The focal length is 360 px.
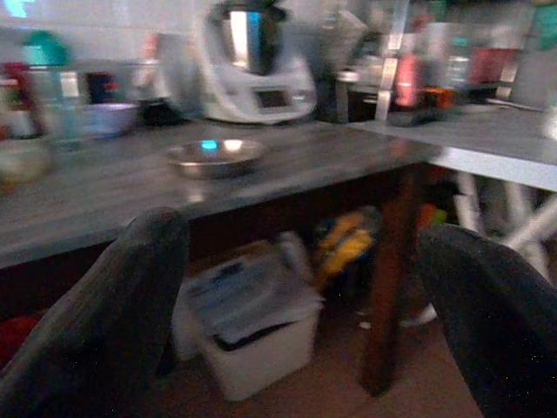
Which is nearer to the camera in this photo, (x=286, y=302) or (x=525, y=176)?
(x=525, y=176)

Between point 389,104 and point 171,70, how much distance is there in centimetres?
61.7

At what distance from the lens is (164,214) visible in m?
0.092

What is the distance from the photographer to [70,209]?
0.433m

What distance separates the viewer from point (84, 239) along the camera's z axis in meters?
0.371

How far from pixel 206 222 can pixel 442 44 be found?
1.002 metres

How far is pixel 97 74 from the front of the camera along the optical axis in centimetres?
85.2

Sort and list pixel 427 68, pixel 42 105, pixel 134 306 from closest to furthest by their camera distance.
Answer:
1. pixel 134 306
2. pixel 42 105
3. pixel 427 68

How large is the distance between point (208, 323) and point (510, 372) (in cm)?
87.3

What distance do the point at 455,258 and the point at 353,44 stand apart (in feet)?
3.728

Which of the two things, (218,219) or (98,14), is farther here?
(98,14)

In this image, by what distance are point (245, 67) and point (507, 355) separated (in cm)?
91.8

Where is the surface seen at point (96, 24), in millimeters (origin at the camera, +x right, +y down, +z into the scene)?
(-471, -468, 879)

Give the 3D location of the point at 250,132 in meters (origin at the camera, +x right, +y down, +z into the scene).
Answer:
(-0.075, -0.180, 0.820)

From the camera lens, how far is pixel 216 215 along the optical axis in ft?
1.444

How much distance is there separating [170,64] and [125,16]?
0.155m

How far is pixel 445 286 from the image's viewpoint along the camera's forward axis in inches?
3.41

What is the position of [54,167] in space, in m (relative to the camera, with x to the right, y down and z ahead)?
(-0.384, -0.071, 0.586)

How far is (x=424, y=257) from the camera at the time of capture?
0.320 feet

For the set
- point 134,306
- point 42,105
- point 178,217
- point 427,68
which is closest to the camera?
point 134,306

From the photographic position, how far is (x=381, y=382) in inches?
36.50

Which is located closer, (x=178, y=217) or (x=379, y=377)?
(x=178, y=217)

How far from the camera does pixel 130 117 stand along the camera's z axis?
818 mm
